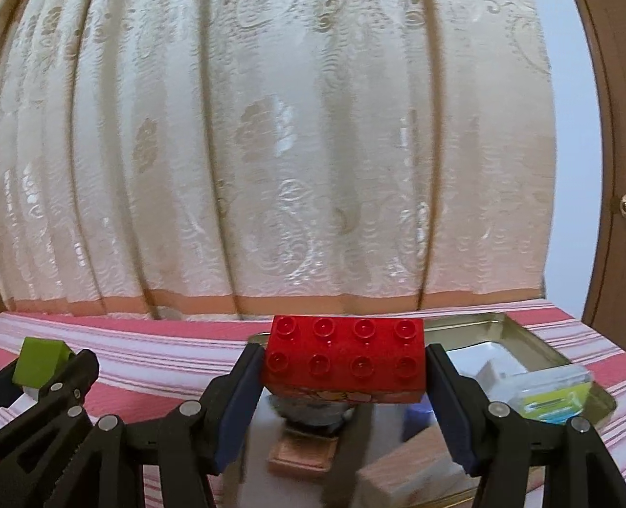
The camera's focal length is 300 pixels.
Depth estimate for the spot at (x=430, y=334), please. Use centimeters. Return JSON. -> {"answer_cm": 30.3}
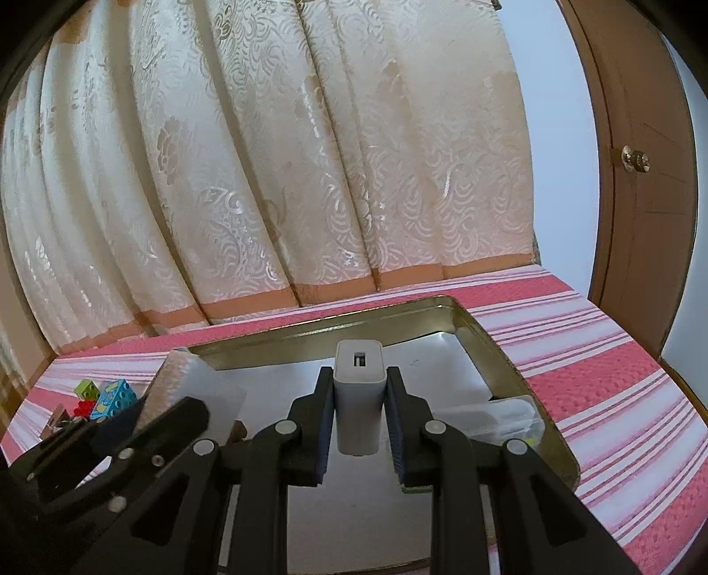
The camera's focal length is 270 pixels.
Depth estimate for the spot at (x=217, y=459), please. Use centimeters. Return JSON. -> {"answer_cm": 6.3}
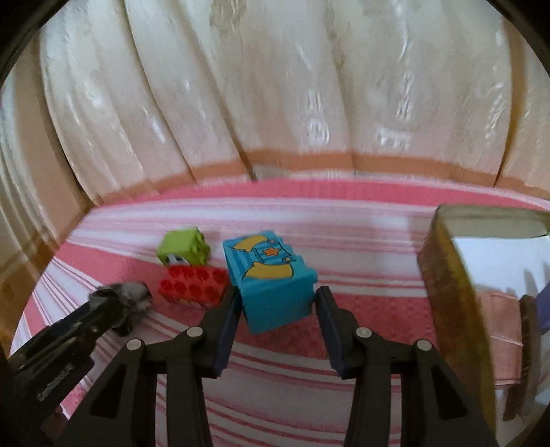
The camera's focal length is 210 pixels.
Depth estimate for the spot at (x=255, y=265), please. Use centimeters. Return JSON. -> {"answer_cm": 11.5}
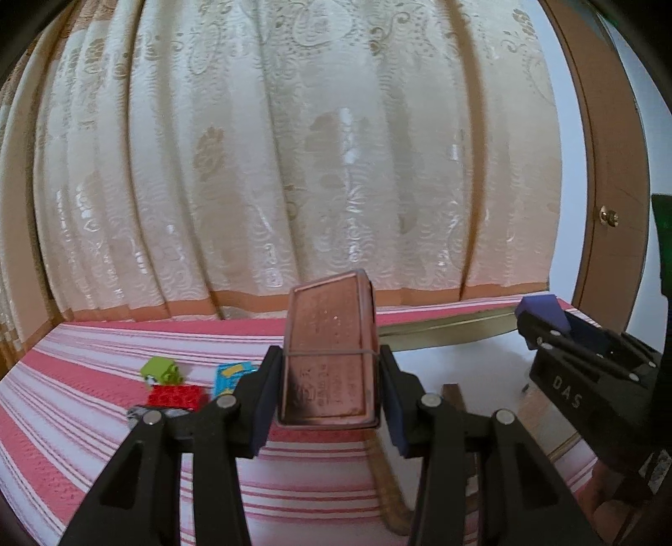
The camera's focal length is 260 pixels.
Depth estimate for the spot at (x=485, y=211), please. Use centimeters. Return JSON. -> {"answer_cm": 33.7}
